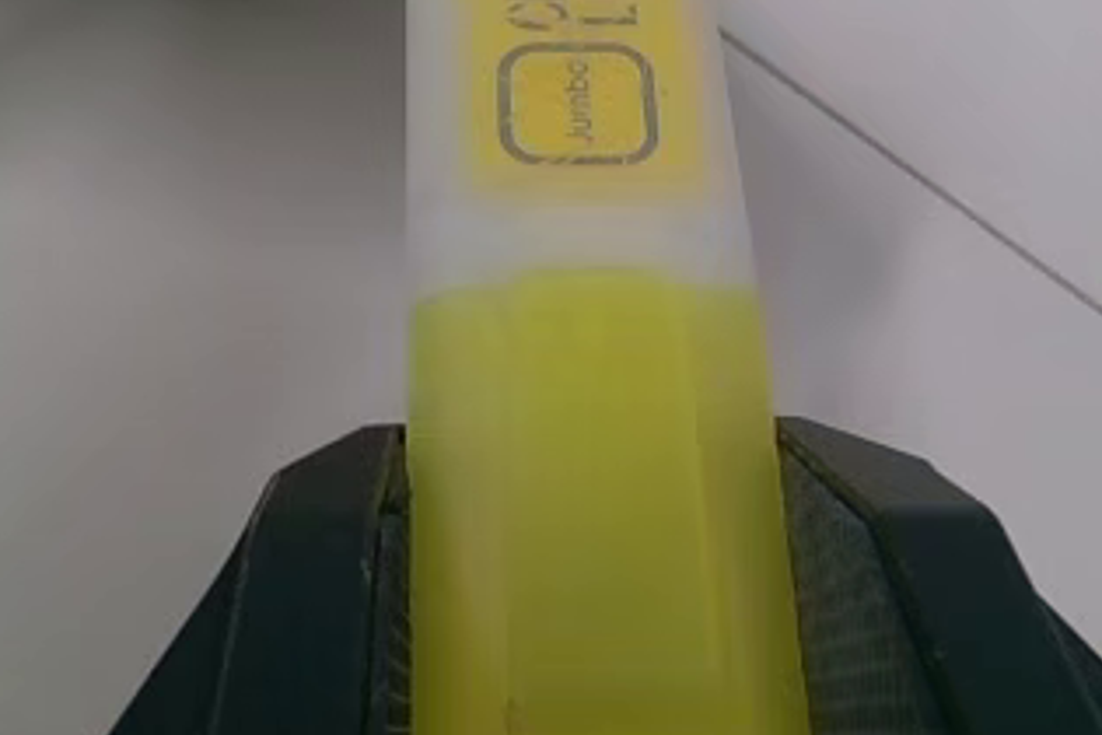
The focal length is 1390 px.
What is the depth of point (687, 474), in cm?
8.9
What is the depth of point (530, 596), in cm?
8.5
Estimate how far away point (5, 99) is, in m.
0.20
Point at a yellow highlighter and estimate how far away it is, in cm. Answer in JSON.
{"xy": [606, 684], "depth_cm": 8.2}
